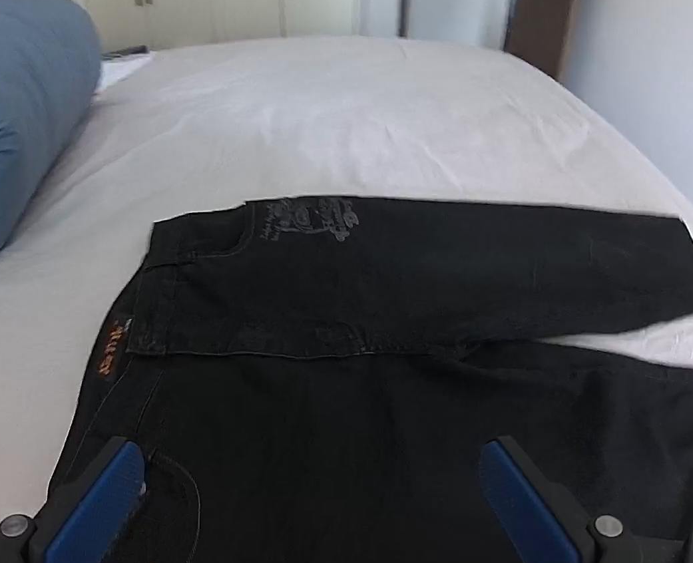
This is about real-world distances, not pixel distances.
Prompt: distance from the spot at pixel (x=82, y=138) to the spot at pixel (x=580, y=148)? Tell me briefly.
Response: Around 39.6 inches, point to point.

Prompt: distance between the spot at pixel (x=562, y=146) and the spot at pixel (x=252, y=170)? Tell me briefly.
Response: Close to 22.8 inches.

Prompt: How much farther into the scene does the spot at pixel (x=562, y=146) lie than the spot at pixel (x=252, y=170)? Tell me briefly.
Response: About 4.9 inches.

